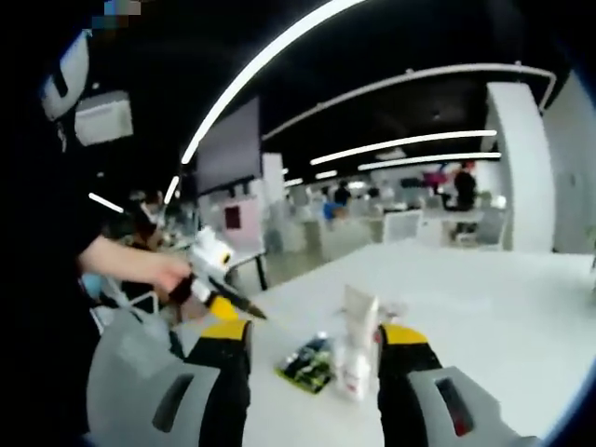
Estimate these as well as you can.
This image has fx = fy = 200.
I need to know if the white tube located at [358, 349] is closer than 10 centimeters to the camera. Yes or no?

no

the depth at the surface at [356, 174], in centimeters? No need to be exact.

It's 472 centimeters away.

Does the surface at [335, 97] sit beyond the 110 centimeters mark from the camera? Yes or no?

yes

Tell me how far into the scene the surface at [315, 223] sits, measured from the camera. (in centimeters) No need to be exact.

It's about 364 centimeters away.

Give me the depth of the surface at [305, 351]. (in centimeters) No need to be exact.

The depth is 37 centimeters.

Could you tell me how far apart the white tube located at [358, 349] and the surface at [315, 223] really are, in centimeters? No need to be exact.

Straight line: 343 centimeters.

